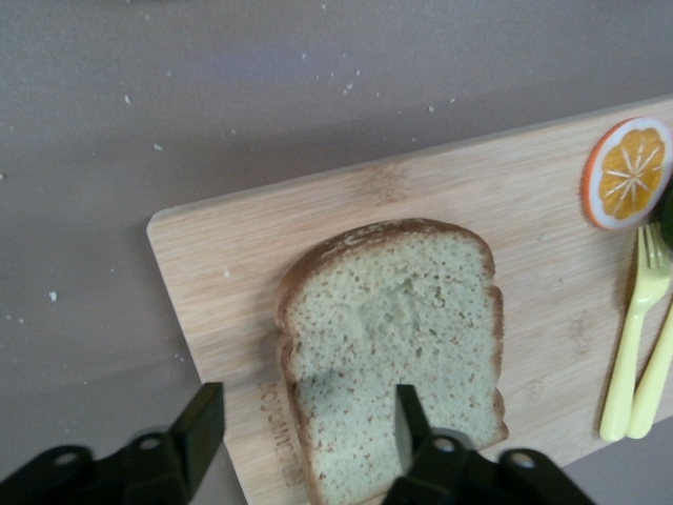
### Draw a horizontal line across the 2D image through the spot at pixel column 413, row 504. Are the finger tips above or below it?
Above

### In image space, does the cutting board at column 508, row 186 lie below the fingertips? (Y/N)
N

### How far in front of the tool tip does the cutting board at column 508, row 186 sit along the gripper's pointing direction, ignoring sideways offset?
4.2 cm

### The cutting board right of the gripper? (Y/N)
Y

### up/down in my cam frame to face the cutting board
Up

